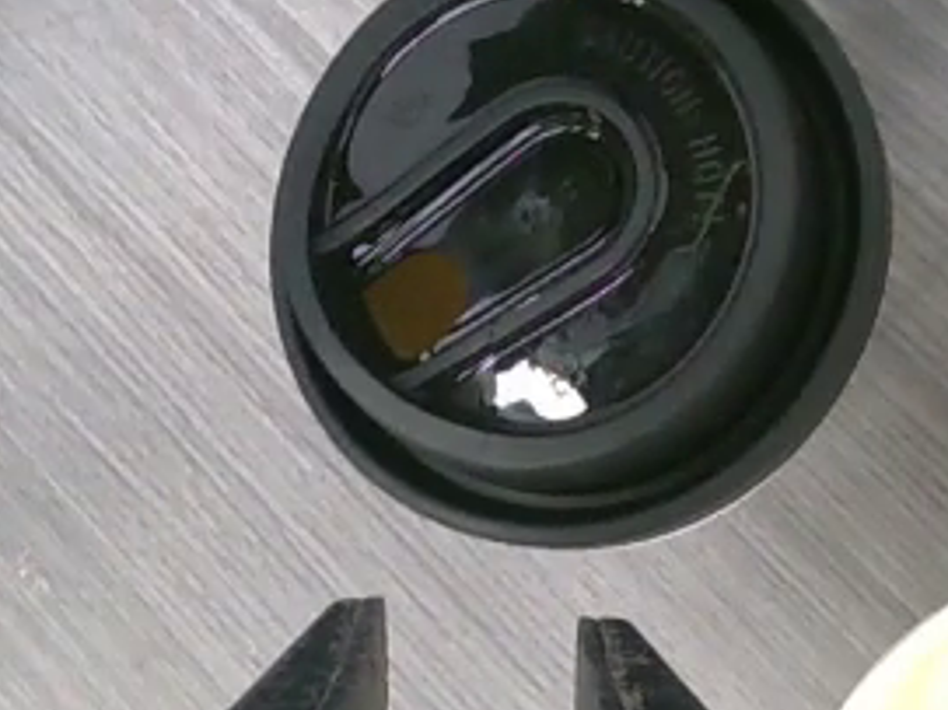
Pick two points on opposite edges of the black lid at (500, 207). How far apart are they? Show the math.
Actual size ≈ 8.3 cm
Edge pixels: (302, 122), (854, 361)
Apparent size = √((854 - 302)² + (361 - 122)²) = 602 px
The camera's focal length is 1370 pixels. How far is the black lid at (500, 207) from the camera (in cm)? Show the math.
Distance = focal length × actual size / apparent size = 1370 × 8.3 / 602 = 18.9 cm
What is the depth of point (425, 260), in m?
0.186
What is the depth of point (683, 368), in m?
0.173
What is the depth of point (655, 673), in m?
0.120
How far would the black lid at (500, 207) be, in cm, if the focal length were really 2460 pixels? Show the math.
Distance = focal length × actual size / apparent size = 2460 × 8.3 / 602 = 33.9 cm
